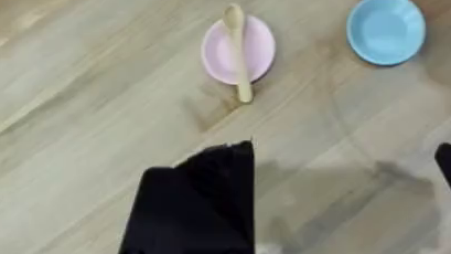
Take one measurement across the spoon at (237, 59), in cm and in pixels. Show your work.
Physical span ≈ 10.8 cm
Edges: (232, 5), (242, 101)
Apparent span = sqrt((242 - 232)^2 + (101 - 5)^2) = 97 px
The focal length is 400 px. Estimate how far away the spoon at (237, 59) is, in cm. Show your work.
Distance = focal length * physical span / apparent span = 400 * 10.8 / 97 = 44.5 cm
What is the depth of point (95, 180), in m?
0.428
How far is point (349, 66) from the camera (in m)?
0.427
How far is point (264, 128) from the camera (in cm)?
42.2
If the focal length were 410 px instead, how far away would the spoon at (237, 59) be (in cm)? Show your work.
Distance = focal length * physical span / apparent span = 410 * 10.8 / 97 = 45.6 cm
